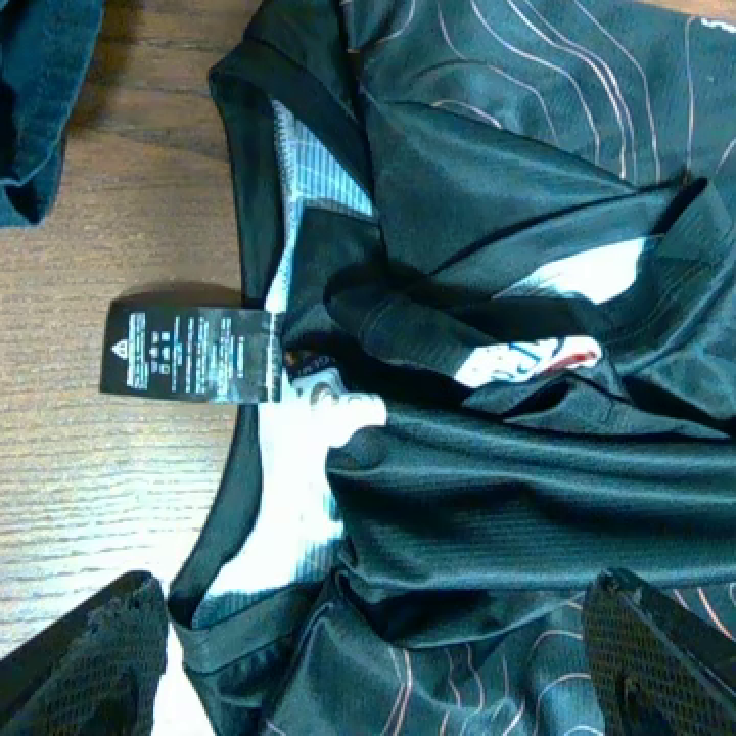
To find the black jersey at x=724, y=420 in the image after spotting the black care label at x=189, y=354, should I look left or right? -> right
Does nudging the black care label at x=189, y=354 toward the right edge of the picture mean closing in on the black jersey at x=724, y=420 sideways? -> yes
